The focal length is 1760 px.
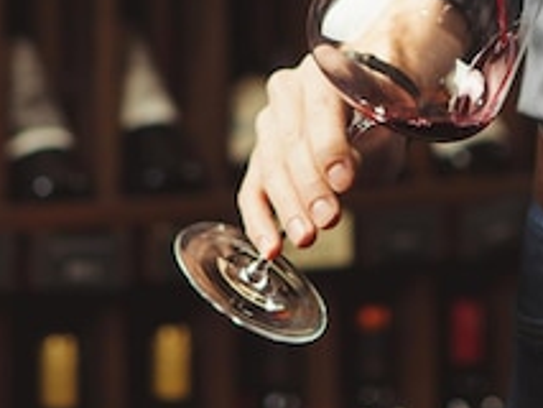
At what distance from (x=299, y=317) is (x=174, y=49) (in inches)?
62.1

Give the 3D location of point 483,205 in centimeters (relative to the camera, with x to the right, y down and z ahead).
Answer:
(28, 0, 234)

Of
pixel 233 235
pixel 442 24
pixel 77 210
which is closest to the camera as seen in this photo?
pixel 442 24

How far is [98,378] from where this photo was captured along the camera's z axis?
7.51ft

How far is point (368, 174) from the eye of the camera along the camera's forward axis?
35.5 inches

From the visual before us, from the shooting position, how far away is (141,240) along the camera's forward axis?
2.21m

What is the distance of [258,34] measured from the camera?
8.20 ft

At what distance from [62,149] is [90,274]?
16cm

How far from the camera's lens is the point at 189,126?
238 cm

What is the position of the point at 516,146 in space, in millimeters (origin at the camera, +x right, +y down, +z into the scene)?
(340, -79, 2437)

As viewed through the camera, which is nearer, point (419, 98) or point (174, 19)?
point (419, 98)

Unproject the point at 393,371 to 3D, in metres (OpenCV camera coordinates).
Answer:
(0.17, 0.23, 2.44)

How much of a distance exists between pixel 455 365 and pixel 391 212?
28 cm

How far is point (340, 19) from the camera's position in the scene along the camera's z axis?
0.82 metres

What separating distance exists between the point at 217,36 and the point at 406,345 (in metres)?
0.50

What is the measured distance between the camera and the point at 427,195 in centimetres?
232

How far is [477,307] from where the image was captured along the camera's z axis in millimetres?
2347

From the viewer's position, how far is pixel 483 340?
2.38m

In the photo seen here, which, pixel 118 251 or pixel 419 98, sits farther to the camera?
pixel 118 251

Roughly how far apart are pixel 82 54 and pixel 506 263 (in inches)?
25.3

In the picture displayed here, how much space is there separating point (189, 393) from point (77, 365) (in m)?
0.15

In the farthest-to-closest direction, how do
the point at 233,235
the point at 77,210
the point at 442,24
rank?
the point at 77,210 → the point at 233,235 → the point at 442,24
